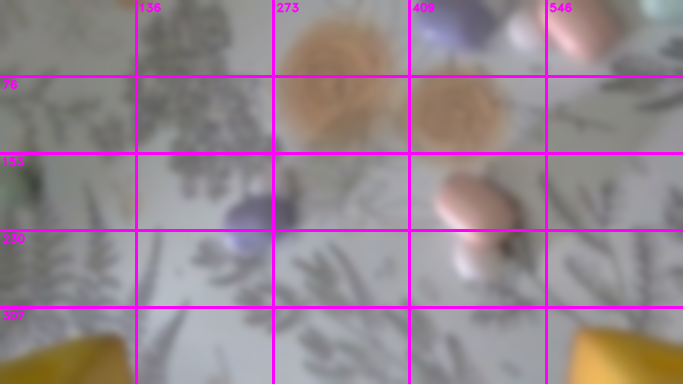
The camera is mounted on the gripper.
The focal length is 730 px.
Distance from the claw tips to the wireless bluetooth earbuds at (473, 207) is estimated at 0.096 m.
